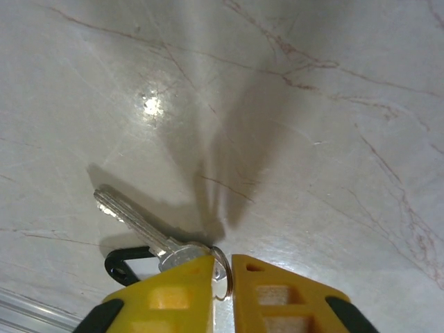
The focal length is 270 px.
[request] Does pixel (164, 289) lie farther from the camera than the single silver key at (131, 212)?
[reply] No
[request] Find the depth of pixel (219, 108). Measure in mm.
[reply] 66 mm
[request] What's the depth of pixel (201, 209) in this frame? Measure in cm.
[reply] 8.7 cm
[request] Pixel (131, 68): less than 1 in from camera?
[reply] No
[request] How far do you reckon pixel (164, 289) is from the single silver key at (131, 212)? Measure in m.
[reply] 0.031 m
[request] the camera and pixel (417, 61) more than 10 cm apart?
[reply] No
